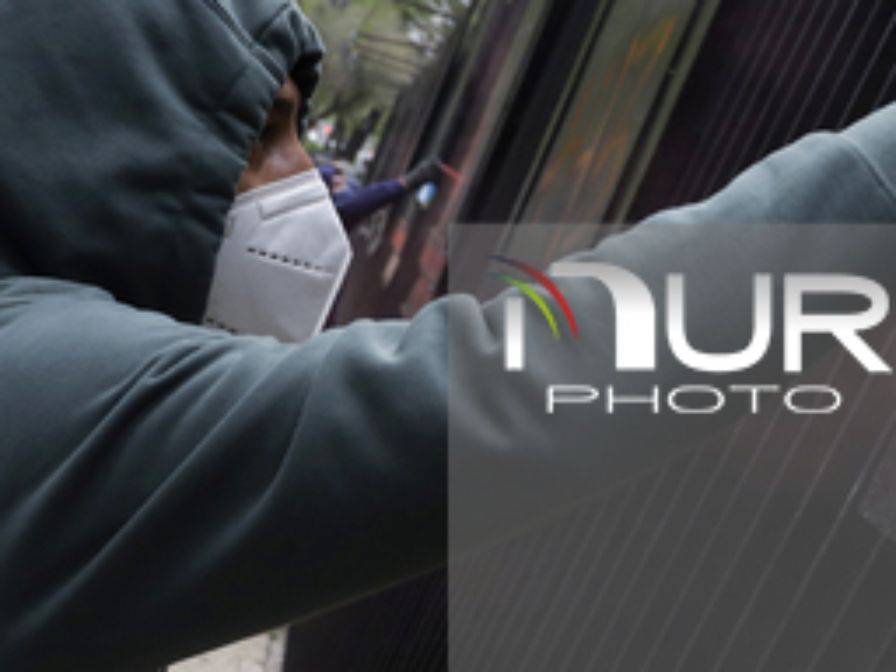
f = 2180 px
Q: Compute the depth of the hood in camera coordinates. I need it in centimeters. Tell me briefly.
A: 122cm or so.
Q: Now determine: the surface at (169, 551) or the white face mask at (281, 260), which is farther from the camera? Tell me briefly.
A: My answer is the white face mask at (281, 260).
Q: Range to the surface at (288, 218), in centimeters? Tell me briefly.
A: 142cm from the camera.
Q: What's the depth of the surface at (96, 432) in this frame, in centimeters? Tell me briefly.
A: Roughly 106cm.
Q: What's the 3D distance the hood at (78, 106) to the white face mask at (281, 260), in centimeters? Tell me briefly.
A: My estimate is 24cm.
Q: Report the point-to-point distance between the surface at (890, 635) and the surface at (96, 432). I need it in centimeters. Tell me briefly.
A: Around 50cm, point to point.
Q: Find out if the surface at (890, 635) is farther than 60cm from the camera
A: Yes.
